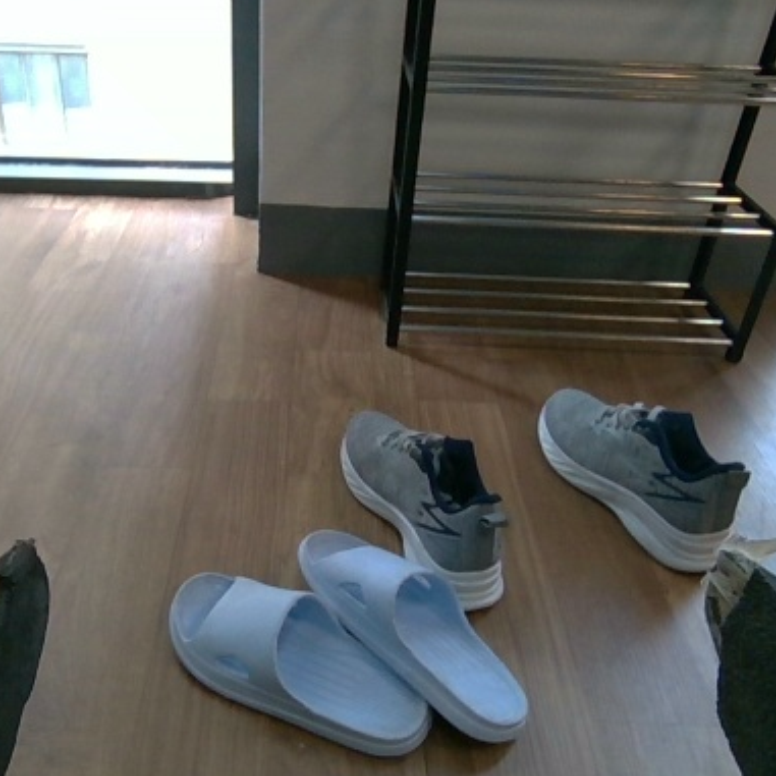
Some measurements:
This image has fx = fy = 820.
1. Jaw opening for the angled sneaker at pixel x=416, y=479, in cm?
I'd say 9.7 cm.
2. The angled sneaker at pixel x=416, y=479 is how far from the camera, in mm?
Around 780 mm.
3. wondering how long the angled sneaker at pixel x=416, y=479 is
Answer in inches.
8.7 in.
